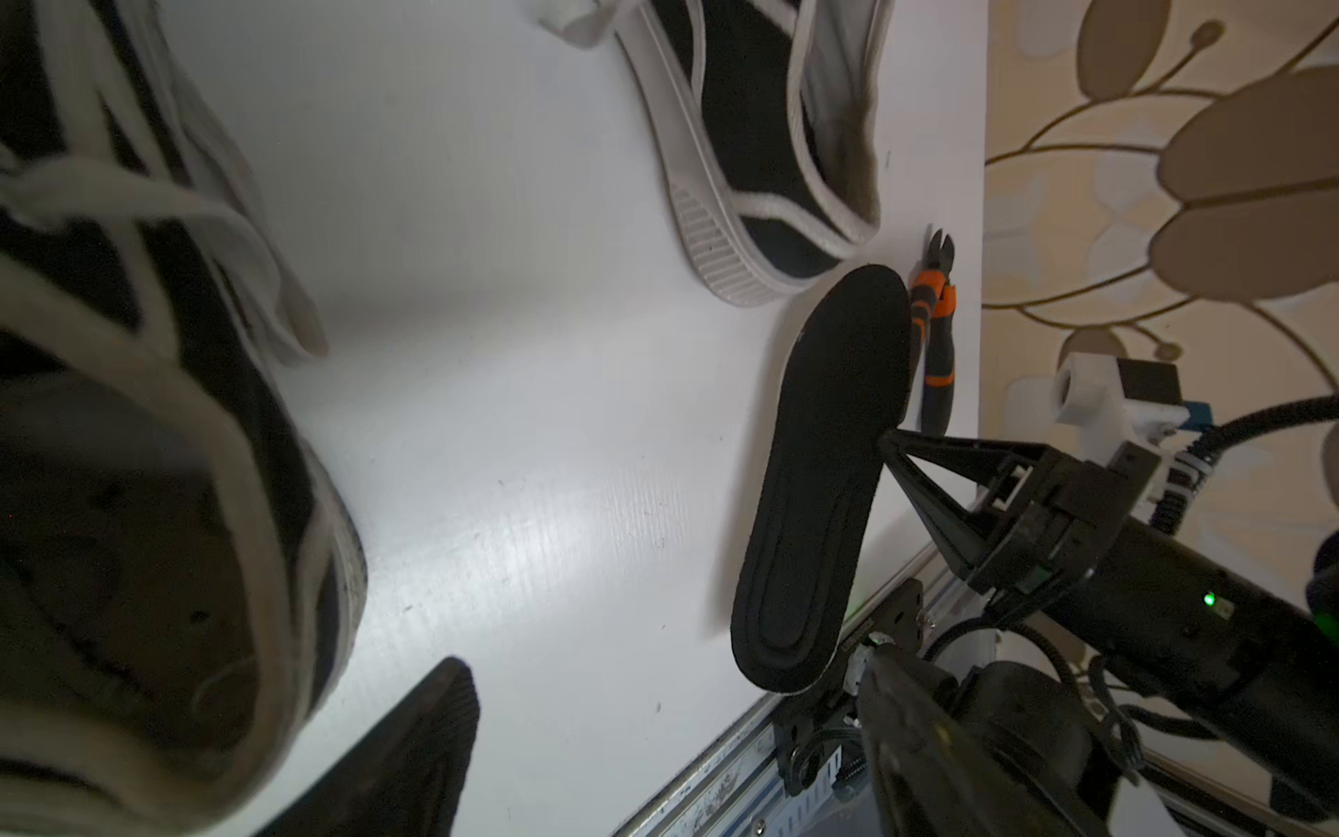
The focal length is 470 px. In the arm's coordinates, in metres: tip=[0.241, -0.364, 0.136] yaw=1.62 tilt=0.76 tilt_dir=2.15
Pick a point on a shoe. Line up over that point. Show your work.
Shoe: pixel (183, 570)
Going straight down, the gripper lands at: (479, 527)
Error right in the picture ≈ -0.081 m
Error up in the picture ≈ 0.010 m (as if seen from straight overhead; perspective puts the point's pixel below the landing spot)
Picture right, in the arm's axes = (cos(yaw), sin(yaw)) = (cos(1.62), sin(1.62)) = (-0.049, 0.999)
Picture up, in the arm's axes = (-sin(yaw), cos(yaw)) = (-0.999, -0.049)
Move = error right · picture right + error up · picture up = -0.081 · (-0.049, 0.999) + 0.010 · (-0.999, -0.049) = (-0.006, -0.081) m
New position = tip + move = (0.241, -0.364) + (-0.006, -0.081) = (0.235, -0.445) m
Distance to move = √((-0.006)² + (-0.081)²) = 0.081 m
Lined up to begin with (within 0.02 m)? 0.081 ≥ 0.02, so no
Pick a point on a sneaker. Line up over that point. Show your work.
Sneaker: pixel (755, 74)
Going straight down, the gripper lands at: (479, 527)
Error right in the picture ≈ 0.076 m
Error up in the picture ≈ 0.152 m
Picture right, in the arm's axes = (cos(yaw), sin(yaw)) = (cos(1.62), sin(1.62)) = (-0.049, 0.999)
Picture up, in the arm's axes = (-sin(yaw), cos(yaw)) = (-0.999, -0.049)
Move = error right · picture right + error up · picture up = 0.076 · (-0.049, 0.999) + 0.152 · (-0.999, -0.049) = (-0.156, 0.068) m
New position = tip + move = (0.241, -0.364) + (-0.156, 0.068) = (0.085, -0.296) m
Distance to move = √((-0.156)² + 0.068²) = 0.170 m
Lined up to begin with (within 0.02 m)? 0.170 ≥ 0.02, so no
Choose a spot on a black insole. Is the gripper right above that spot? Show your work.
Black insole: pixel (848, 376)
Going straight down, the gripper lands at: (479, 527)
Error right in the picture ≈ 0.210 m
Error up in the picture ≈ 0.052 m
Picture right, in the arm's axes = (cos(yaw), sin(yaw)) = (cos(1.62), sin(1.62)) = (-0.049, 0.999)
Picture up, in the arm's axes = (-sin(yaw), cos(yaw)) = (-0.999, -0.049)
Move = error right · picture right + error up · picture up = 0.210 · (-0.049, 0.999) + 0.052 · (-0.999, -0.049) = (-0.062, 0.207) m
New position = tip + move = (0.241, -0.364) + (-0.062, 0.207) = (0.179, -0.157) m
Distance to move = √((-0.062)² + 0.207²) = 0.216 m
Lined up (within 0.02 m)? 0.216 ≥ 0.02, so no
